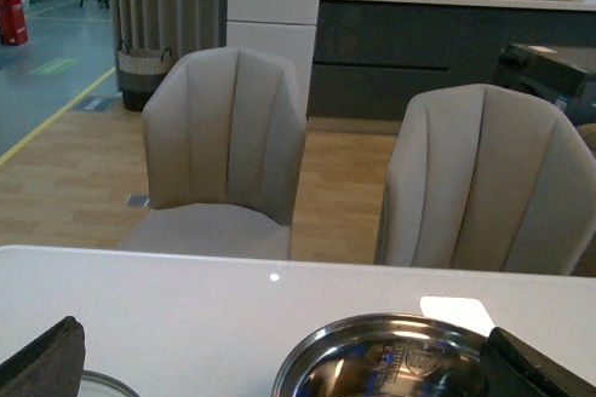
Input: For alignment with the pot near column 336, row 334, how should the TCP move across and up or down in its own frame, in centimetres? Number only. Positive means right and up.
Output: 8, -21
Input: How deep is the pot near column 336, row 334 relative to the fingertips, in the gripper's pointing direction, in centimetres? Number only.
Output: 24
